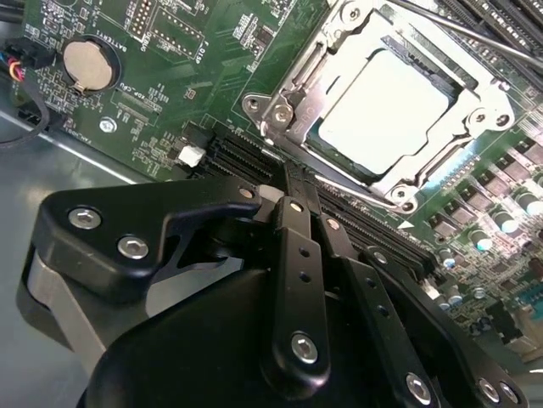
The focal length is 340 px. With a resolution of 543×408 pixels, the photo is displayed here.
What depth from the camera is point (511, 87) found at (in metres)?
0.14

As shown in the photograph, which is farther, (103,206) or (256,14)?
(256,14)

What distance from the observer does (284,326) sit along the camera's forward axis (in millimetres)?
65

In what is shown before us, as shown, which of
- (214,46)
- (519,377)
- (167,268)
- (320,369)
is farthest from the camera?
(519,377)

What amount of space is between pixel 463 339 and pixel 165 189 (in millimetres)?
92

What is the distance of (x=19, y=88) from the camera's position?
0.15m

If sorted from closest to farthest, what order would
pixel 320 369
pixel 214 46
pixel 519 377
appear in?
pixel 320 369, pixel 214 46, pixel 519 377

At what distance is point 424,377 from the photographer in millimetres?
68

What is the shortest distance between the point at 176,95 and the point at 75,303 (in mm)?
107

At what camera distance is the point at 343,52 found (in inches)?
5.04

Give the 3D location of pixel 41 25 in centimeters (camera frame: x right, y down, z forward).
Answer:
(-9.3, -7.2, 13.6)

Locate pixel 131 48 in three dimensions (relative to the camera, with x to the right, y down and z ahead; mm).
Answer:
(-57, -64, 138)

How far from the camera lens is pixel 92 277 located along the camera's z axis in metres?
0.07

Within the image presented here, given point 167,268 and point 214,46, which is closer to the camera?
point 167,268

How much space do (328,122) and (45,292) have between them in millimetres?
115

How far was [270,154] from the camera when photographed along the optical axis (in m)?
0.16

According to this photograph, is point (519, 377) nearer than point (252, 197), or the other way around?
point (252, 197)

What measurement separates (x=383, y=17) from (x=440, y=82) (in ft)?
0.12

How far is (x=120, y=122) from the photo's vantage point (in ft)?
0.52

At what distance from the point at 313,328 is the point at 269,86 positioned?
0.11 m

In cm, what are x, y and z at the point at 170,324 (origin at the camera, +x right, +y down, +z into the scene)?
(-1.9, 2.3, 6.3)

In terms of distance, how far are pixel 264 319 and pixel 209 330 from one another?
0.01 metres

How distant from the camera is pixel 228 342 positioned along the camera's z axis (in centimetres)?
6.5
